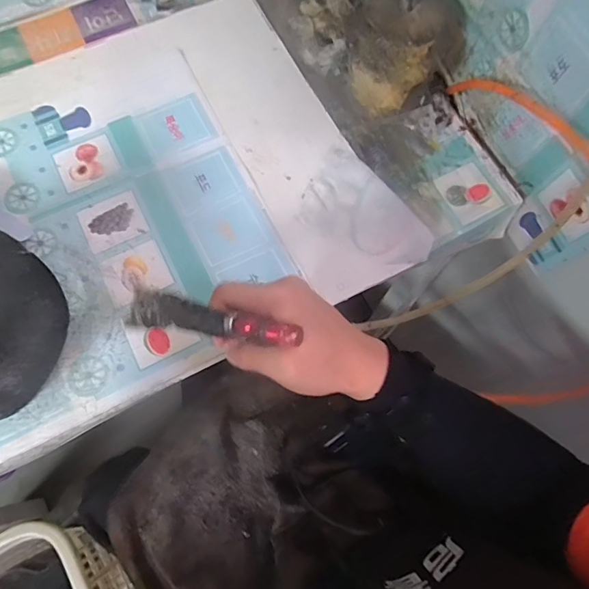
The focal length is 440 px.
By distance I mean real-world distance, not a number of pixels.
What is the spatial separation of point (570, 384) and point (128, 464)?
668mm

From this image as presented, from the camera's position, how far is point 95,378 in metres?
0.447

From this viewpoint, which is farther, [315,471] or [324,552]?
[315,471]

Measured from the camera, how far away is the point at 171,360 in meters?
0.455

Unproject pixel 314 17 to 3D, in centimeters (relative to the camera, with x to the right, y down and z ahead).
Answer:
(2.8, -38.0, 60.8)

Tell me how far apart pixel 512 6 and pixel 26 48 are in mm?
594

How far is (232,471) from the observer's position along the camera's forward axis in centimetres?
62.4

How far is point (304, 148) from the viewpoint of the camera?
540 millimetres

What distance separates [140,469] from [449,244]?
1.735 ft

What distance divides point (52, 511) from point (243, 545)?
80.4 centimetres

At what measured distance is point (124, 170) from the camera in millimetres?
529

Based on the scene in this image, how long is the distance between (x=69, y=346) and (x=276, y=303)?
0.264 m

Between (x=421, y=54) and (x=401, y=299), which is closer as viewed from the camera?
(x=421, y=54)

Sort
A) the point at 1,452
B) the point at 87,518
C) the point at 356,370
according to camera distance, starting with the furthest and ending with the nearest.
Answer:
the point at 87,518 → the point at 1,452 → the point at 356,370

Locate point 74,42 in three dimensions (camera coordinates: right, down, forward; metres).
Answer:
(-0.294, -0.337, 0.594)

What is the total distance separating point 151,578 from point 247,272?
42.1 cm

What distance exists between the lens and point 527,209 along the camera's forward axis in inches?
21.79

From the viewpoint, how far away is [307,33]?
60.1 cm

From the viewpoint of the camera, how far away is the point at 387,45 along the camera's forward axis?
447 millimetres

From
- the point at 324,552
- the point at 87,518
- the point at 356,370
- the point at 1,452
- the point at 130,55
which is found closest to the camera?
the point at 356,370

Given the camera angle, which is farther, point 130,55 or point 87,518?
point 87,518

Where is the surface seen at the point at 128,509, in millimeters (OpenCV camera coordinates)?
(-226, 292, 603)

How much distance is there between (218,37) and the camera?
60.0cm
